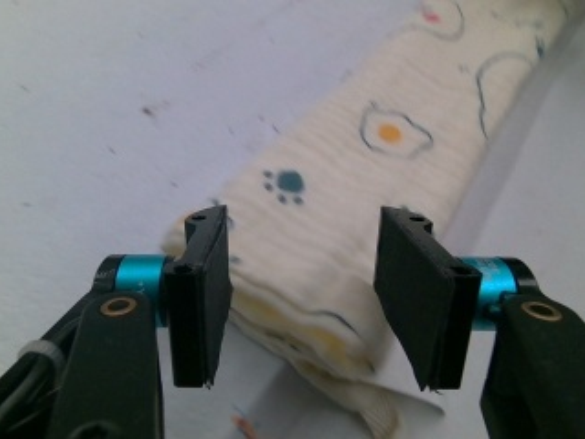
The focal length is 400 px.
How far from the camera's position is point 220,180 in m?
0.163

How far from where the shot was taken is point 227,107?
186 millimetres

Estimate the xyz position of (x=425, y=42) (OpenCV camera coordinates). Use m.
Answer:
(0.067, -0.090, 0.207)

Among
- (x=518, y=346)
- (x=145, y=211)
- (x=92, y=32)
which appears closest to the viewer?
(x=518, y=346)

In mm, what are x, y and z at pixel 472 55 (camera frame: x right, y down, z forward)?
(92, -84, 209)

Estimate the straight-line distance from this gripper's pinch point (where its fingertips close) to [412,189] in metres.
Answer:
0.066

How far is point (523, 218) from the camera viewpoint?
0.181 meters

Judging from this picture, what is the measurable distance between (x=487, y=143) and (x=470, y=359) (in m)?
0.101

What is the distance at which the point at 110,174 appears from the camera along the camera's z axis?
155mm

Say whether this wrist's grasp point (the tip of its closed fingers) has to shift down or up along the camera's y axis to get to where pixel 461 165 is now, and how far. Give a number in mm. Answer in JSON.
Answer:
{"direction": "up", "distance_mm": 30}

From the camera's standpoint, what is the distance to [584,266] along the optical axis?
0.566 feet

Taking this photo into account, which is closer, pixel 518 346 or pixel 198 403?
pixel 518 346

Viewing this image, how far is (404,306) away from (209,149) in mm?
114

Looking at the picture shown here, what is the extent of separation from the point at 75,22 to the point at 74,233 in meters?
0.131

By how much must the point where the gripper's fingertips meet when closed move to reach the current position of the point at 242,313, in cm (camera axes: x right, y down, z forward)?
(-1.7, 2.0, 0.2)

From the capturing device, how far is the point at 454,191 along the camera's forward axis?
16.7cm

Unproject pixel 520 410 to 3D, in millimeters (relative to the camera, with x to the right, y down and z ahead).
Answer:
(37, 31, 67)

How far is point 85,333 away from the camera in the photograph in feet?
0.194

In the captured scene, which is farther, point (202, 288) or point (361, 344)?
point (361, 344)

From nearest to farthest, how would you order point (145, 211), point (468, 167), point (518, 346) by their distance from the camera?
point (518, 346)
point (145, 211)
point (468, 167)

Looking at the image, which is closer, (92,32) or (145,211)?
(145,211)

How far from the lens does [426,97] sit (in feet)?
0.615

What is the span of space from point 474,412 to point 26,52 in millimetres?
243

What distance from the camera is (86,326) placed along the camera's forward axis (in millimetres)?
61

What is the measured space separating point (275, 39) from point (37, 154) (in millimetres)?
138

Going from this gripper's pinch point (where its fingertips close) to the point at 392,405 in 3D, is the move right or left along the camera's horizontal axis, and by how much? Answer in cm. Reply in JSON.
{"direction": "right", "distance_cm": 3.0}

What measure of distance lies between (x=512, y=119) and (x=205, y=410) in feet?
0.676
